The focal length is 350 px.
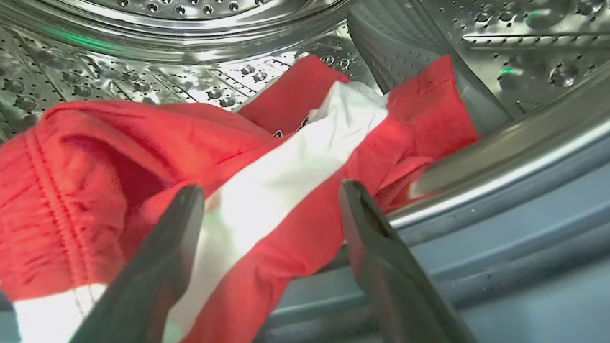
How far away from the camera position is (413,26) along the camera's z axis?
25.2 cm

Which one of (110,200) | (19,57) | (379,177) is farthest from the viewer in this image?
(19,57)

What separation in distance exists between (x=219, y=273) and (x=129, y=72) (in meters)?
0.279

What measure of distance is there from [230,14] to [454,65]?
0.234 meters

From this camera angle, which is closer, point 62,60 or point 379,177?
point 379,177

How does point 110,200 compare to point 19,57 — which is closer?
point 110,200

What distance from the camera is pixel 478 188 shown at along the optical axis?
0.385 ft

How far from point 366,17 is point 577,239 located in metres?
0.223

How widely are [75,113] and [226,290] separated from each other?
7.2 cm

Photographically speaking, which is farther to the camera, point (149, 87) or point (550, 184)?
point (149, 87)

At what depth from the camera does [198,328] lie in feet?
0.345

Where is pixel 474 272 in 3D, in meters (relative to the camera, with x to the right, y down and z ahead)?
(0.049, 0.030, 0.110)

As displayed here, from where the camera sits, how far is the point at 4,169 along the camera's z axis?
92 millimetres

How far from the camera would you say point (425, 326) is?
0.212 feet

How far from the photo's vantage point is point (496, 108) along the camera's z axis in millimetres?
199

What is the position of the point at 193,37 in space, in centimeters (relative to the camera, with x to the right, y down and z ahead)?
(-11.7, -13.8, 34.5)

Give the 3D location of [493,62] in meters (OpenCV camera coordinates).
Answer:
(0.123, -0.071, 0.231)

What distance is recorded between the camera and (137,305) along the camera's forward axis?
0.218 ft

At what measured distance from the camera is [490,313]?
0.099 m

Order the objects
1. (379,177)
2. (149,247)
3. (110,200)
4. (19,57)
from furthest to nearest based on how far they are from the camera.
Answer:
(19,57) → (379,177) → (110,200) → (149,247)

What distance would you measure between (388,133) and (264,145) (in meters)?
0.049

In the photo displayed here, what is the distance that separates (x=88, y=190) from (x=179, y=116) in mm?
39

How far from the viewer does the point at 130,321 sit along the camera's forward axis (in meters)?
0.064
